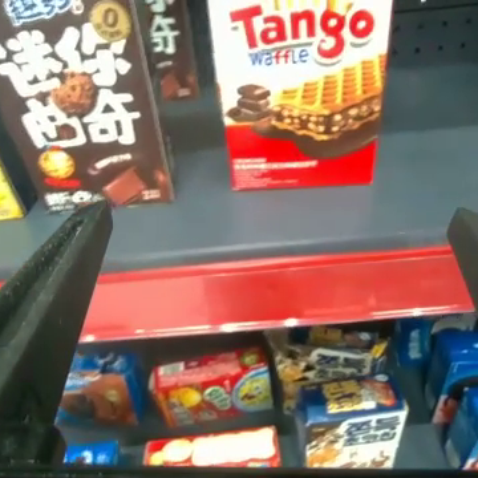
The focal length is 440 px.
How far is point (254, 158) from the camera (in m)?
0.29
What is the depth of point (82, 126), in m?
0.26
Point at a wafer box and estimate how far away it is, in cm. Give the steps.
Pixel: (300, 48)
Edges: (219, 94), (381, 94)
Apparent size = 381 - 219 = 162 px
Physical size ≈ 9.6 cm
Distance from the camera = focal length × physical size / apparent size = 440 × 9.6 / 162 = 26.1 cm
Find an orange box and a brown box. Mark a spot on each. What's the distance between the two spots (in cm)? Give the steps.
Orange box: pixel (211, 387), depth ≈ 56.8 cm
Brown box: pixel (57, 48), depth ≈ 23.2 cm
Gap across the image ≈ 29.5 cm
Depth gap = 56.8 - 23.2 = 33.6 cm
Total distance = √(gap across the image² + depth gap²) = √(29.5² + 33.6²) = 44.7 cm
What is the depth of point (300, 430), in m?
0.47
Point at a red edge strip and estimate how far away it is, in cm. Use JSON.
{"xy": [255, 294], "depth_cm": 25.8}
